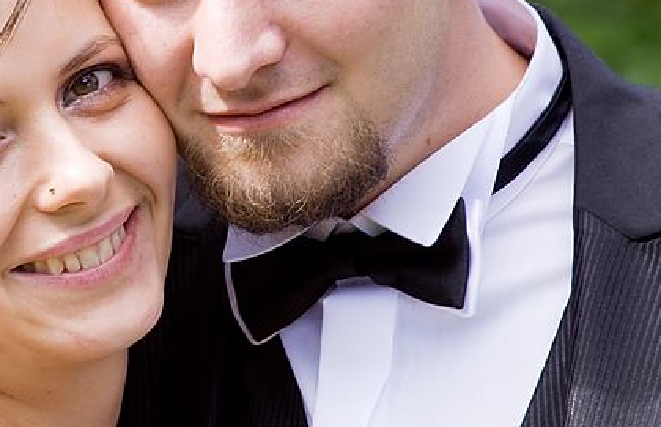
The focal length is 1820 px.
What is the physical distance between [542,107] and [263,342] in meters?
0.68

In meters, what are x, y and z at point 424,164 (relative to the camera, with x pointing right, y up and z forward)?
(0.17, 0.09, 3.27)

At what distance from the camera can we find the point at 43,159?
2.78 meters

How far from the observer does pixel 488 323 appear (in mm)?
3226

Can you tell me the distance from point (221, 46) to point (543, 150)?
74cm

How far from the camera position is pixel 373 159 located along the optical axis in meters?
3.12

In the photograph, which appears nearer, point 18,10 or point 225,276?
point 18,10

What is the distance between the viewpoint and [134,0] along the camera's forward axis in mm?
2962

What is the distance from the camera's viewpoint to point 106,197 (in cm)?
286

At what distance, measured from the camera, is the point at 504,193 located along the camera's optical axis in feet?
10.9

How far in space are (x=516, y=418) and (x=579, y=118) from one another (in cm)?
57

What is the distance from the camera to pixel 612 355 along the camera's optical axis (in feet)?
10.0

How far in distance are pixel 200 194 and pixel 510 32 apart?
0.79 m

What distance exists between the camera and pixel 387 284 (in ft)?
10.6

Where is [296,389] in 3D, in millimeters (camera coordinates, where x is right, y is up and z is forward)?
(-60, -311, 3230)

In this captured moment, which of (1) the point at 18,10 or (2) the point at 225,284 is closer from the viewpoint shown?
(1) the point at 18,10

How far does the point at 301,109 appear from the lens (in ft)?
9.99

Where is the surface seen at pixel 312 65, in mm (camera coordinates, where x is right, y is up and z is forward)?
(-30, 247, 3035)

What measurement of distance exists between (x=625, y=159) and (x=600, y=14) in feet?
7.76

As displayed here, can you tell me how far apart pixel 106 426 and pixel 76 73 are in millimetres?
652
